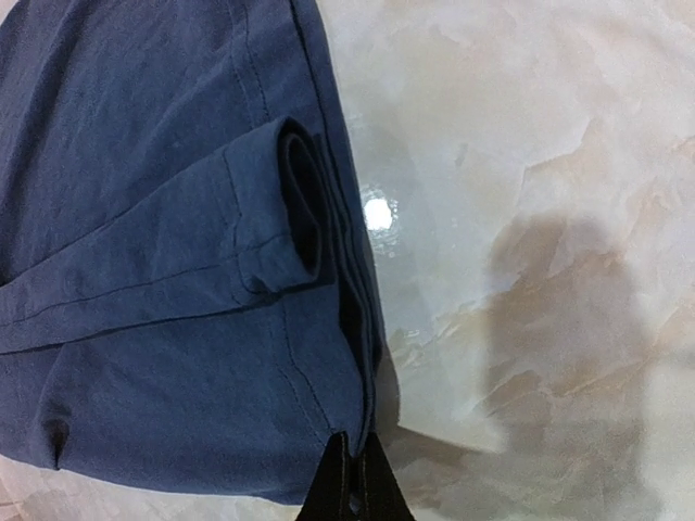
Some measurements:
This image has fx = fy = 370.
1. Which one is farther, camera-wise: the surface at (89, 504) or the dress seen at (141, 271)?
The surface at (89, 504).
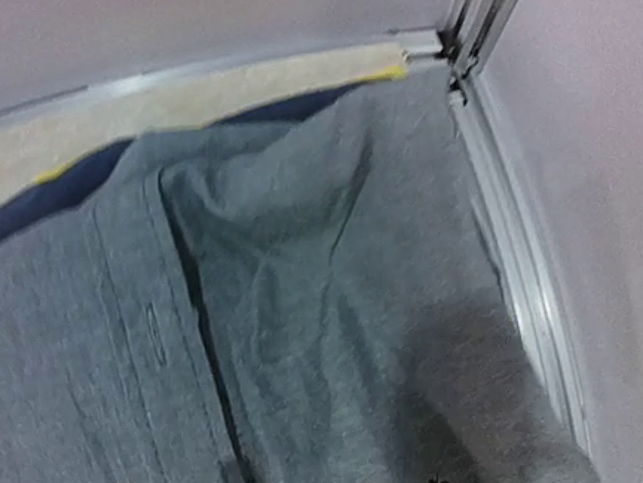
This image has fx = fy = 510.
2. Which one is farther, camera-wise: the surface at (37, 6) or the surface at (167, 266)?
The surface at (37, 6).
